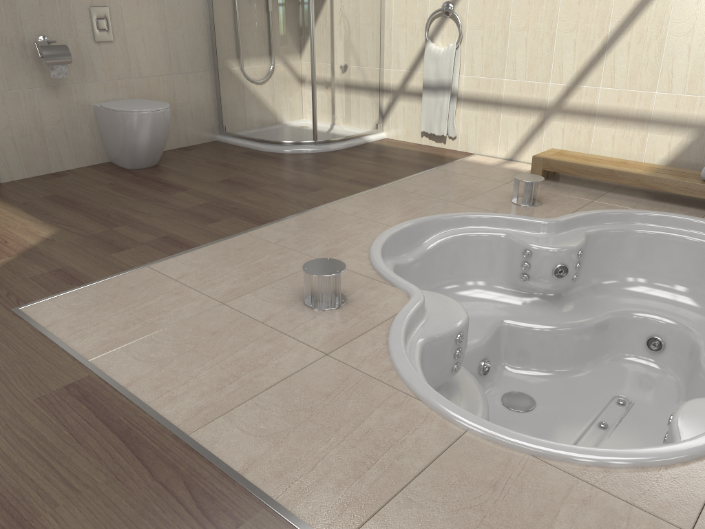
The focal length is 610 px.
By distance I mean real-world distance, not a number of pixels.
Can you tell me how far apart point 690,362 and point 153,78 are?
355cm

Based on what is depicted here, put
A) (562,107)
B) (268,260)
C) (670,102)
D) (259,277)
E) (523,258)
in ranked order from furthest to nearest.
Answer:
(562,107), (670,102), (523,258), (268,260), (259,277)

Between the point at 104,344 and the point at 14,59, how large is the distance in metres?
2.35

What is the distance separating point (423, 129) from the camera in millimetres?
4309

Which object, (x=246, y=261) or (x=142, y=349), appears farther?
(x=246, y=261)

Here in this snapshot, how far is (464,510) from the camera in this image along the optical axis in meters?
1.26

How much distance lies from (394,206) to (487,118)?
4.27ft

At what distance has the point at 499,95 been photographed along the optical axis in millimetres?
3909

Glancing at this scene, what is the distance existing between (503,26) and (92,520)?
3515 millimetres

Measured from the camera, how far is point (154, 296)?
7.15 ft

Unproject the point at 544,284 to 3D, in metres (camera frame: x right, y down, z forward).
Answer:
(0.88, 0.09, 2.81)

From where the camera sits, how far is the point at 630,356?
2945mm

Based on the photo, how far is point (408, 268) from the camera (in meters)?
2.80

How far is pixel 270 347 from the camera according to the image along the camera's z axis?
6.09 ft

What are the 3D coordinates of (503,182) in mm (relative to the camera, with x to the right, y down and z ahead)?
(870, -474, 3515)

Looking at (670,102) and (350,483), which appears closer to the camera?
(350,483)

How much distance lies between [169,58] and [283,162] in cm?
108

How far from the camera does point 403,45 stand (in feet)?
14.0

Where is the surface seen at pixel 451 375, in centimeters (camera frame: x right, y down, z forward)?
(35, 39, 215)

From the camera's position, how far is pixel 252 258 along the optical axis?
98.2 inches

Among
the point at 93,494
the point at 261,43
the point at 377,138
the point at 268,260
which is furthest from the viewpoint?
the point at 377,138

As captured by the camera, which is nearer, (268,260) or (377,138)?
(268,260)

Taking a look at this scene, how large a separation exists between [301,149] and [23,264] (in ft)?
7.04
